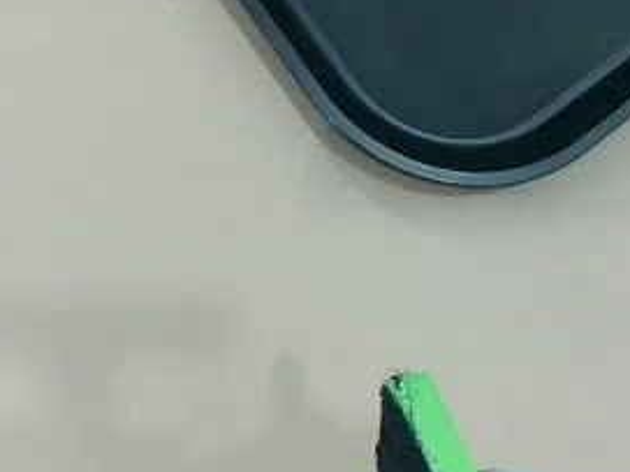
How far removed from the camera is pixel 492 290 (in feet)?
0.83

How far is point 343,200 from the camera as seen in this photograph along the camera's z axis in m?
0.25

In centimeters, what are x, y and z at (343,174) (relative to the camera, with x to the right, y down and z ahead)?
(0.9, -1.8, 25.0)

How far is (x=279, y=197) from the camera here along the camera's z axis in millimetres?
249

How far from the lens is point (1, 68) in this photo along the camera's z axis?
0.24 metres

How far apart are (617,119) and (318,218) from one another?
0.10 metres

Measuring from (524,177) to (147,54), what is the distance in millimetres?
119

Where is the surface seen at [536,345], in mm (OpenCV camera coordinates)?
(69, 34, 253)

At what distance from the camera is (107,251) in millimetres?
245

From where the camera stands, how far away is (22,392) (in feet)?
0.79

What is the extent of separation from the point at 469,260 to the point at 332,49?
76 mm

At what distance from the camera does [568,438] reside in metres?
0.25

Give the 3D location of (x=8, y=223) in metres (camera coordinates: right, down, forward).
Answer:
(-0.093, -0.003, 0.243)

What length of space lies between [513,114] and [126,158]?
0.388 ft

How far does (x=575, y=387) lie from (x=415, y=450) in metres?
0.15

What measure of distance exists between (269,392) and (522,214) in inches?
3.67

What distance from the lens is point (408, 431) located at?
125mm

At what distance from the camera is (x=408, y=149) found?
0.816 ft
